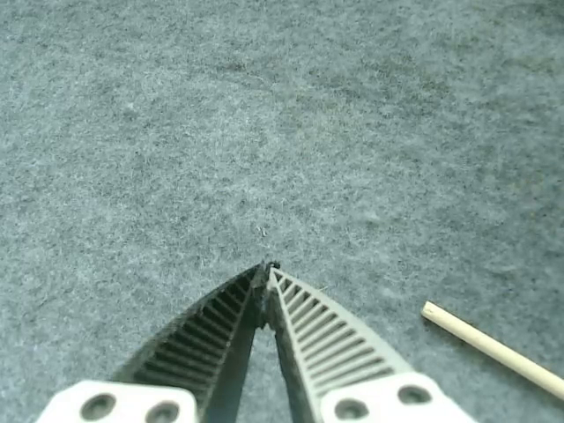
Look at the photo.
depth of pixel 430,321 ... 5.7 inches
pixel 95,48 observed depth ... 8.8 inches
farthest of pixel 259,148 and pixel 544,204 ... pixel 259,148
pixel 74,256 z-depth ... 7.0 inches
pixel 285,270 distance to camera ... 6.3 inches
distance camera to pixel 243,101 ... 7.6 inches
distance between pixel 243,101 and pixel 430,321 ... 5.0 inches
